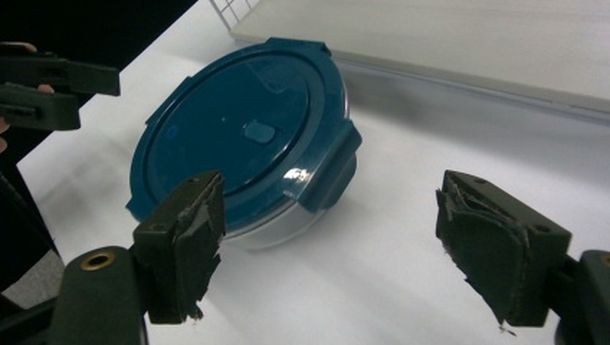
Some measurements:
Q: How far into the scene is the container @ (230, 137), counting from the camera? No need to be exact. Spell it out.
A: seven inches
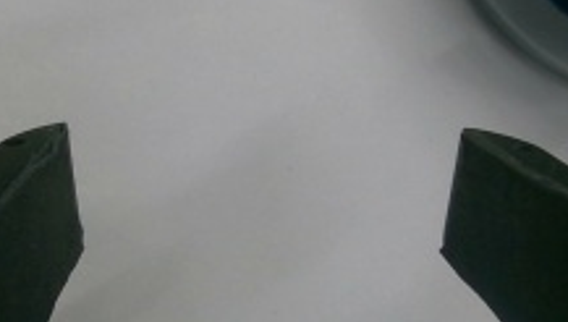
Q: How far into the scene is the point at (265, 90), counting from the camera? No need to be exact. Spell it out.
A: seven inches
